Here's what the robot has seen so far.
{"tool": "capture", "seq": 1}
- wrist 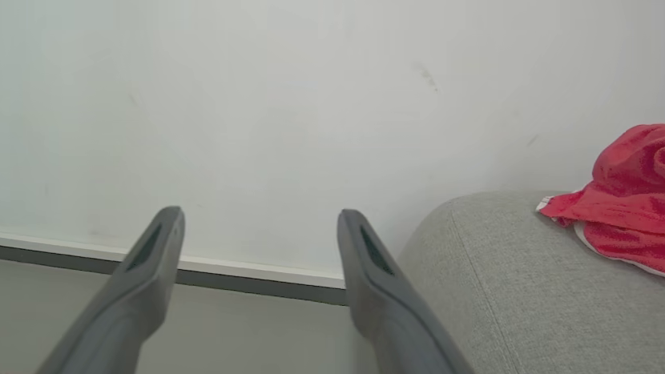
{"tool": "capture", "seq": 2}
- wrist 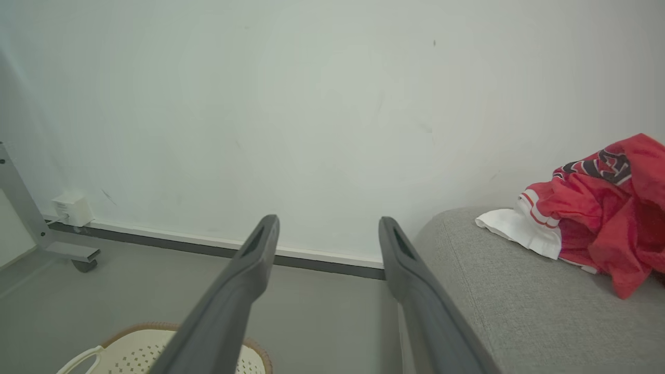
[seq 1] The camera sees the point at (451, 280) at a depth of 14.9 inches.
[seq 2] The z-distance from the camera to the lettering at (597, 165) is 11.0 inches.
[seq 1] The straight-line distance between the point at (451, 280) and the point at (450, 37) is 12.4 inches.
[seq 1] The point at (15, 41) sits 20.5 inches from the camera.
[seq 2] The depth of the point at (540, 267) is 11.3 inches.
